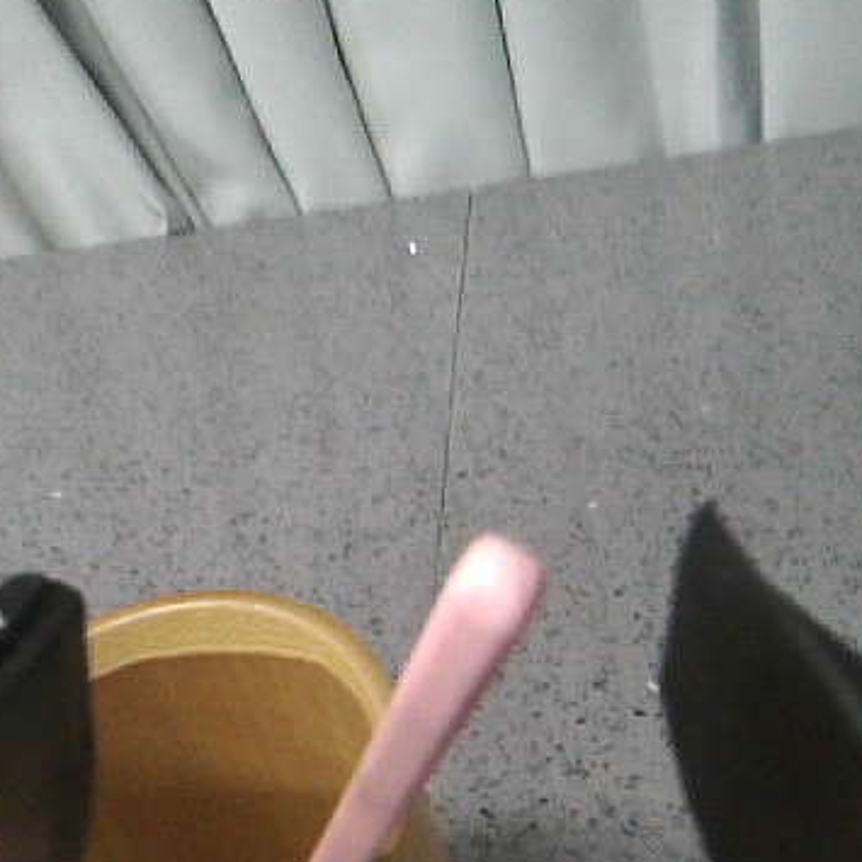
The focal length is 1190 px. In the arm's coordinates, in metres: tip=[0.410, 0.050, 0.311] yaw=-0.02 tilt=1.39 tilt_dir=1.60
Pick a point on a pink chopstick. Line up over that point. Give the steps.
Pink chopstick: at (489, 596)
Spot straight below the gripper: (397, 708)
Offset right in the picture ≈ 0.013 m
Offset up in the picture ≈ -0.009 m (measured parallel to the ground, though from here the point appears above the landing spot)
Picture right, in the arm's axes = (cos(yaw), sin(yaw)) = (cos(-0.02), sin(-0.02)) = (1.000, -0.020)
Picture up, in the arm's axes = (-sin(yaw), cos(yaw)) = (0.020, 1.000)
Move = offset right × picture right + offset up × picture up = 0.013 × (1.000, -0.020) + (-0.009) × (0.020, 1.000) = (0.013, -0.009) m
New position = tip + move = (0.410, 0.050) + (0.013, -0.009) = (0.423, 0.041) m
Length of the move = √(0.013² + (-0.009)²) = 0.016 m
Lined up before moving (within 0.02 m)? 0.016 < 0.02, so yes
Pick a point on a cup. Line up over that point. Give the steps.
Cup: at (236, 698)
Spot straight below the gripper: (397, 708)
Offset right in the picture ≈ -0.044 m
Offset up in the picture ≈ 0.068 m
Picture right, in the arm's axes = (cos(yaw), sin(yaw)) = (cos(-0.02), sin(-0.02)) = (1.000, -0.020)
Picture up, in the arm's axes = (-sin(yaw), cos(yaw)) = (0.020, 1.000)
Move = offset right × picture right + offset up × picture up = -0.044 × (1.000, -0.020) + 0.068 × (0.020, 1.000) = (-0.043, 0.069) m
New position = tip + move = (0.410, 0.050) + (-0.043, 0.069) = (0.367, 0.119) m
Length of the move = √((-0.043)² + 0.069²) = 0.081 m
Lined up before moving (within 0.02 m)? 0.081 ≥ 0.02, so no
